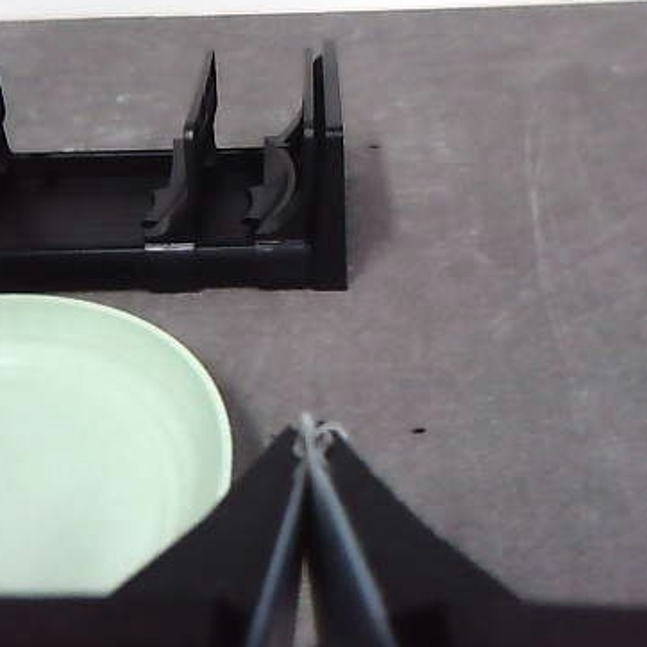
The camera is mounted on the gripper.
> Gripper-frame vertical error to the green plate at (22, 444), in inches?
3.4 down
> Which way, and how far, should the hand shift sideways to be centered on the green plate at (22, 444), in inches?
4.2 left
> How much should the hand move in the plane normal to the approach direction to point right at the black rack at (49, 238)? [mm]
133 left, then 51 down
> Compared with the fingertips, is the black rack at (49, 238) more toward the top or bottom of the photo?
Top.
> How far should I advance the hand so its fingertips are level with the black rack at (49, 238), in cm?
27.2
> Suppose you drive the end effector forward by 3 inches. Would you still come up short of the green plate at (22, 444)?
Yes.
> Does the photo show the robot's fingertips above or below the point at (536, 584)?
Above.
